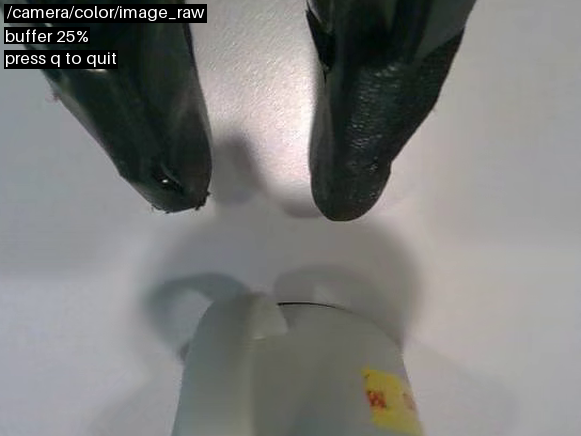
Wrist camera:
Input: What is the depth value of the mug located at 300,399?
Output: 0.095 m
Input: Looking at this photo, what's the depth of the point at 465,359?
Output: 0.145 m
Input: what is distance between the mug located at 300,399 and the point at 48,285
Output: 0.082 m
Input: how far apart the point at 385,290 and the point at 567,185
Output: 0.056 m
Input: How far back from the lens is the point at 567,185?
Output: 0.111 m
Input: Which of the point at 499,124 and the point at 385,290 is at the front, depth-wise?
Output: the point at 499,124
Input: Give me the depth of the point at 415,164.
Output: 0.106 m
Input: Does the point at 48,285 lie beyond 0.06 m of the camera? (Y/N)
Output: Y
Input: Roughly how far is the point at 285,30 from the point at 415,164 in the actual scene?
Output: 0.044 m
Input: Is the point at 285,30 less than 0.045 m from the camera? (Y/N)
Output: N
